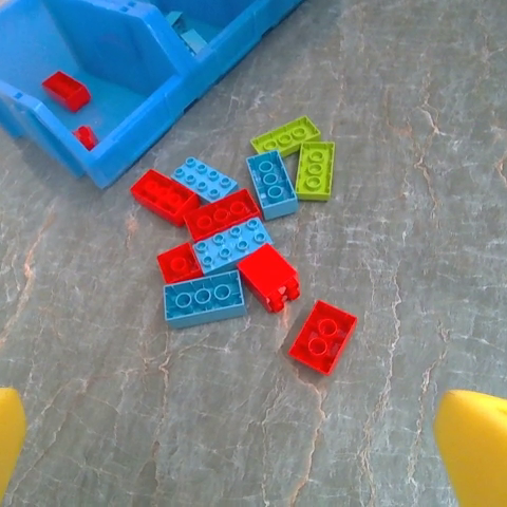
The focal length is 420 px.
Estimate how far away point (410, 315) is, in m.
0.31
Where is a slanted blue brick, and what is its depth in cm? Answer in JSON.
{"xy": [212, 298], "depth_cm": 33.2}
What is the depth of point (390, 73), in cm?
45.2
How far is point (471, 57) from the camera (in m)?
0.44
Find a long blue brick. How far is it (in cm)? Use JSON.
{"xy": [220, 252], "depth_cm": 34.9}
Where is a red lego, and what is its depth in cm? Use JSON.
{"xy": [323, 338], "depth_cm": 29.8}
